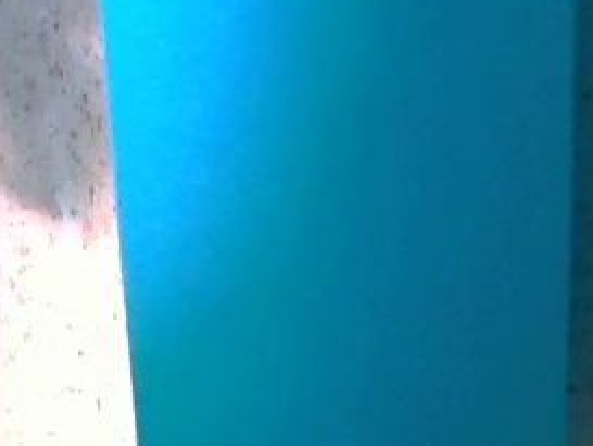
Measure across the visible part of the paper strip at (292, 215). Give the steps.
Real size ≈ 3.3 cm
Endpoints: (118, 215), (570, 215)
Size in the image = 570 − 118 = 452 px
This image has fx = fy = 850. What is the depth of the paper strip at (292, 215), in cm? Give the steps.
Distance = focal length × real size / size in the image = 850 × 3.3 / 452 = 6.2 cm
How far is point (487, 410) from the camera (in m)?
0.064
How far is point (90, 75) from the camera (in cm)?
17.8
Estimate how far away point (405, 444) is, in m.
0.063
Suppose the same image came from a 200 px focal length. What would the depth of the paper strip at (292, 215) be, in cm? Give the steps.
Distance = focal length × real size / size in the image = 200 × 3.3 / 452 = 1.5 cm
